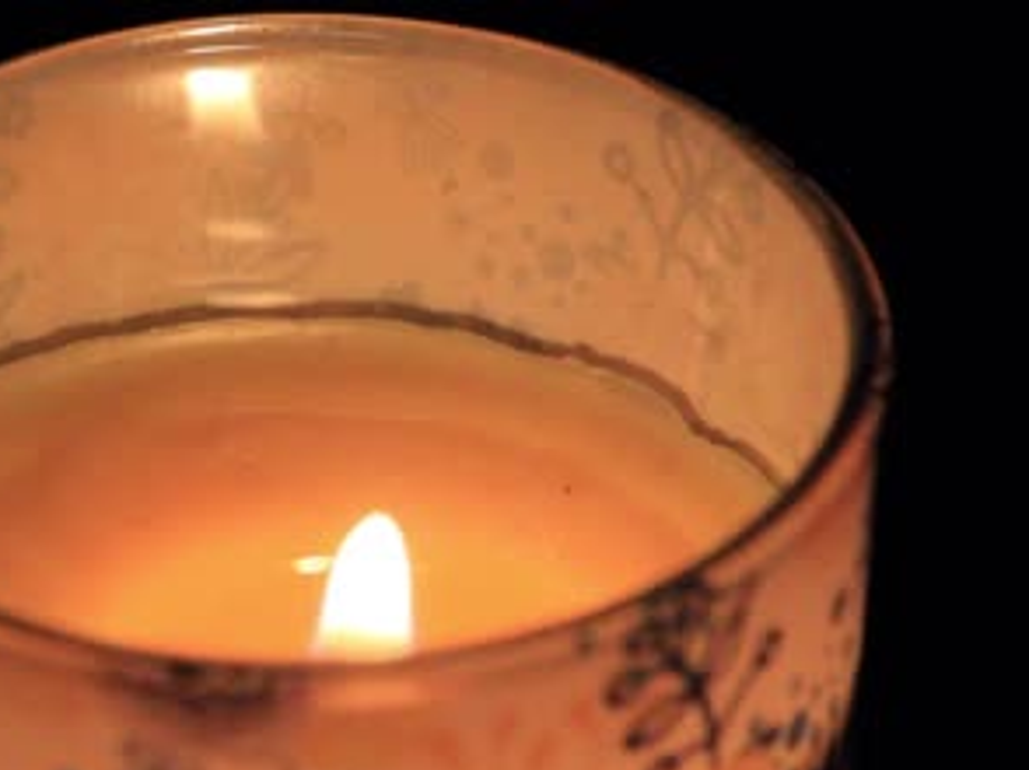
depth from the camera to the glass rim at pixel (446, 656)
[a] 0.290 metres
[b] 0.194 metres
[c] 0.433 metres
[a] 0.290 metres
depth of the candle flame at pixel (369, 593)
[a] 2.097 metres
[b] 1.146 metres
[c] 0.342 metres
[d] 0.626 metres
[c] 0.342 metres
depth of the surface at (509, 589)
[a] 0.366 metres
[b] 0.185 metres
[a] 0.366 metres
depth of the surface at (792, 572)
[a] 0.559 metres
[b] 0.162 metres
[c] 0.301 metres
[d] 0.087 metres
[c] 0.301 metres
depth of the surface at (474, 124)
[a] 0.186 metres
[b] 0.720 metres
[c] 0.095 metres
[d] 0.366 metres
[d] 0.366 metres
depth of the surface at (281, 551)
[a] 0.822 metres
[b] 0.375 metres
[b] 0.375 metres
